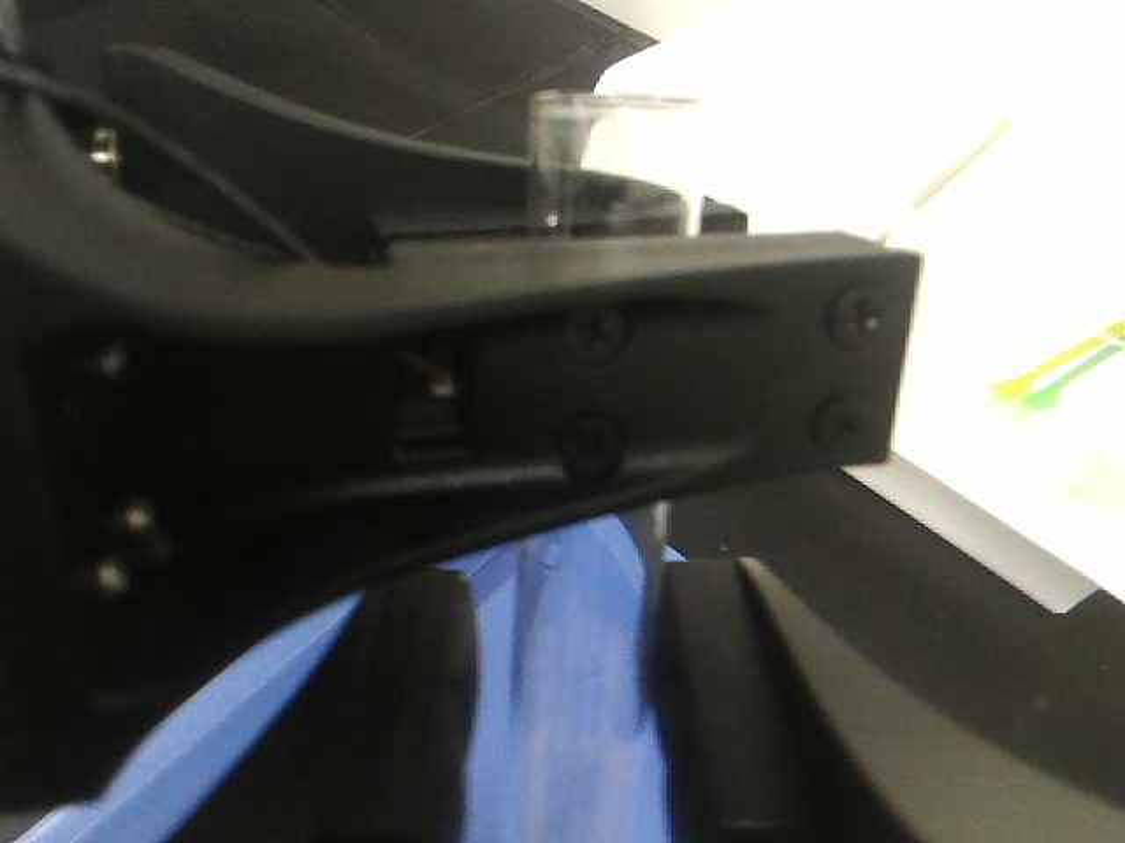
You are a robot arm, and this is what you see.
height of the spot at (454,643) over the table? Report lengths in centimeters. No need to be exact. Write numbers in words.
Twenty-six centimetres

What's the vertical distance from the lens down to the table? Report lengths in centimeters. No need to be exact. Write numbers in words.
Thirty-four centimetres

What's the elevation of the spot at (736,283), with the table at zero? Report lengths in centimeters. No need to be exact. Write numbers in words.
Thirty centimetres

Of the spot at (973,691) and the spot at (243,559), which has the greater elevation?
The spot at (243,559)

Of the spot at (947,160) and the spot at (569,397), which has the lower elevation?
The spot at (947,160)

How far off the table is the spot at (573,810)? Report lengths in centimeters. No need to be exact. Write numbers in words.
Twenty-three centimetres

